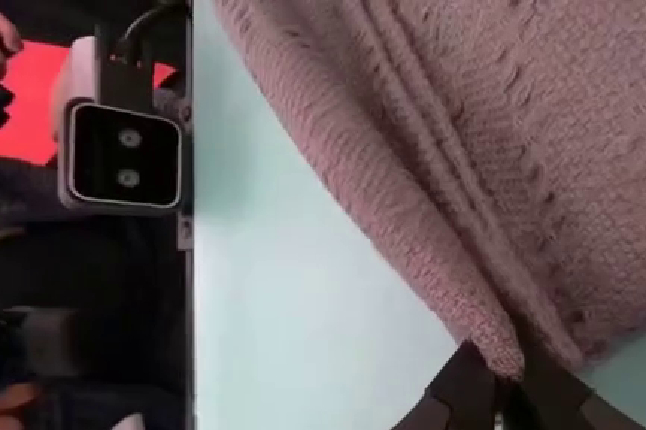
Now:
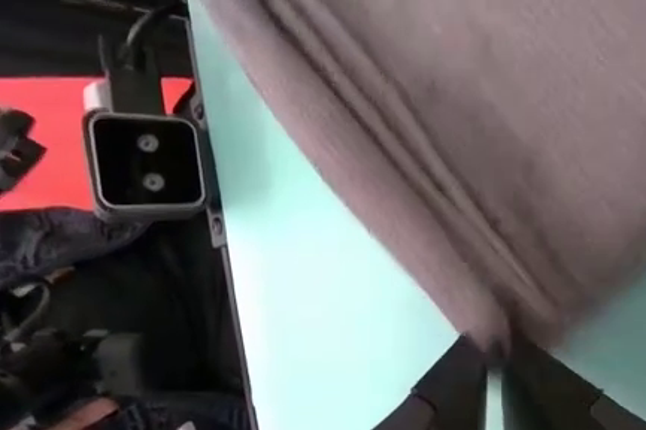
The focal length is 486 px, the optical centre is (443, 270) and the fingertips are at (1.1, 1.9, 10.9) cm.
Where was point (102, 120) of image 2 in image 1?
[85, 108]
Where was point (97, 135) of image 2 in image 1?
[78, 123]
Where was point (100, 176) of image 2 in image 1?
[74, 166]
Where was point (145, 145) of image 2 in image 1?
[127, 140]
